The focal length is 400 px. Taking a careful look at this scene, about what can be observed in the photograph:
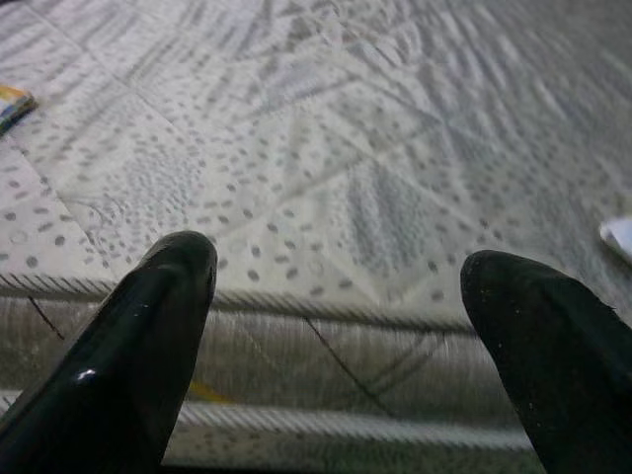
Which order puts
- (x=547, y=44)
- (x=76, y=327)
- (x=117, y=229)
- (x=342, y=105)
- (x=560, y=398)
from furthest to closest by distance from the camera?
(x=547, y=44) > (x=342, y=105) > (x=117, y=229) > (x=76, y=327) > (x=560, y=398)

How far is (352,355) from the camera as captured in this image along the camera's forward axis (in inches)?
8.39

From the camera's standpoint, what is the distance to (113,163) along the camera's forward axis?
28.2 cm

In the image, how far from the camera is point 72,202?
25.2 centimetres

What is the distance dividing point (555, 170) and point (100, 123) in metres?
0.364

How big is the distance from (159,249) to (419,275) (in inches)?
6.98

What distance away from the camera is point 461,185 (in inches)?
11.78

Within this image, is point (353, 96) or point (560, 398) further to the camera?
point (353, 96)

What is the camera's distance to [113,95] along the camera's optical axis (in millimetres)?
342

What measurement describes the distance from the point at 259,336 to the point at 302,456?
143mm

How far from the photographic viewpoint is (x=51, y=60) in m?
0.370

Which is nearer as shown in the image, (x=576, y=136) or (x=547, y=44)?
(x=576, y=136)

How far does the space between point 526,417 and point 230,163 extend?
25.5 centimetres

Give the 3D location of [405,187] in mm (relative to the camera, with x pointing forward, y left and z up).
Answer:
(292, -63, 37)

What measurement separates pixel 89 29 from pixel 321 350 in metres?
0.426

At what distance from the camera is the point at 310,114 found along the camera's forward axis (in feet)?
1.140

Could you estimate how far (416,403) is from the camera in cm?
22.2

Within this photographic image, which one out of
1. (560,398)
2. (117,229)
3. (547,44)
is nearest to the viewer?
(560,398)

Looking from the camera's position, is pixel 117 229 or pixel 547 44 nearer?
pixel 117 229

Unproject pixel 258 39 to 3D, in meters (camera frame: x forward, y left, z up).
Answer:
(0.445, 0.067, 0.220)

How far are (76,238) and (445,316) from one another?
214 mm

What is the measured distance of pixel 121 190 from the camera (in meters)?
0.264

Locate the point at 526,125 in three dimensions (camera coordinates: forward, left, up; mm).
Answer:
(371, -192, 104)
